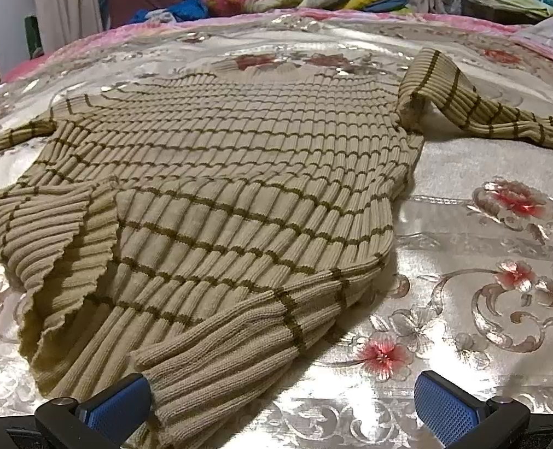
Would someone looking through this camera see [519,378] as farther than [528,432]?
Yes

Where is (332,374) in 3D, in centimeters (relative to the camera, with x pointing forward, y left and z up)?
(17.1, -2.5, -6.6)

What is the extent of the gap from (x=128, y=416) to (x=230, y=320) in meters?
0.071

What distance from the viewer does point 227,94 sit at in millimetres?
457

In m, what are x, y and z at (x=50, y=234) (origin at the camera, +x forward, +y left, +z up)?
(0.217, 0.135, -0.002)

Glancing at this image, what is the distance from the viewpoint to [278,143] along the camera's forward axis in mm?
335

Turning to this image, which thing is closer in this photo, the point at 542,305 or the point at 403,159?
the point at 542,305

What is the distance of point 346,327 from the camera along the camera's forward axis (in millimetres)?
191

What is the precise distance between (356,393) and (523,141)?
319 mm

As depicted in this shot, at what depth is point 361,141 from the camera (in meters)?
0.335

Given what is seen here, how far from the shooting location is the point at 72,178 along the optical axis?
329mm

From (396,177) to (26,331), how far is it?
24.5 cm

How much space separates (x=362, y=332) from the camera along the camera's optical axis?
0.188 meters

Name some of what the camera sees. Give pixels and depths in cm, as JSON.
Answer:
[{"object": "shiny floral cover", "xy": [530, 293], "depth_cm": 19.9}]

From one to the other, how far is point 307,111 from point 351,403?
29.9 centimetres

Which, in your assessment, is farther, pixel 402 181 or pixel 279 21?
pixel 279 21

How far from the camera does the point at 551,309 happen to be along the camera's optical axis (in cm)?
18.7

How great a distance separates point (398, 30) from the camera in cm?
87.7
